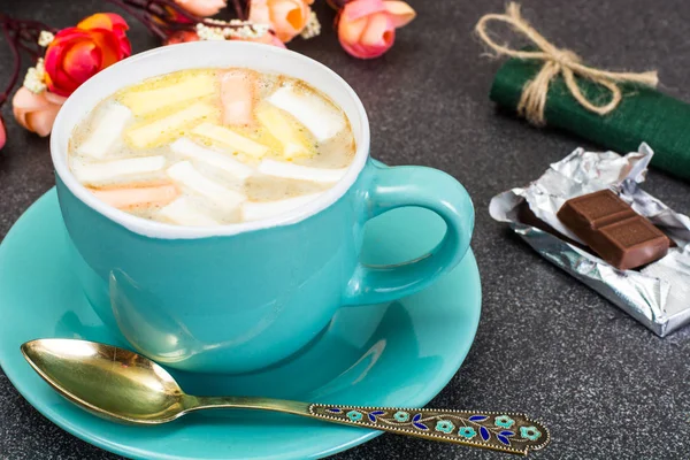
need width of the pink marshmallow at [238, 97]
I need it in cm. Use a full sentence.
The real width of the pink marshmallow at [238, 97] is roughly 0.9 centimetres.
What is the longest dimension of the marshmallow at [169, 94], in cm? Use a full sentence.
The overall length of the marshmallow at [169, 94] works out to 2.7 centimetres.
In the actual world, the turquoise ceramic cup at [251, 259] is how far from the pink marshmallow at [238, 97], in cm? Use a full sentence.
The distance separating the turquoise ceramic cup at [251, 259] and the pink marshmallow at [238, 97] is roughly 7.5 centimetres.
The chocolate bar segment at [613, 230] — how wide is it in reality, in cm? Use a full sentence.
The width across the chocolate bar segment at [613, 230] works out to 1.9 centimetres.
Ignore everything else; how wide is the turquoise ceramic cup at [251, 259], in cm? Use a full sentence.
To fit around the turquoise ceramic cup at [251, 259], the fingers should spread 8.5 centimetres.
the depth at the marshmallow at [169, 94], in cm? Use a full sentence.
The depth of the marshmallow at [169, 94] is 36.8 centimetres.
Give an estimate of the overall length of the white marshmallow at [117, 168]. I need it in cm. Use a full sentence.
In real life, the white marshmallow at [117, 168] is about 2.5 centimetres long.
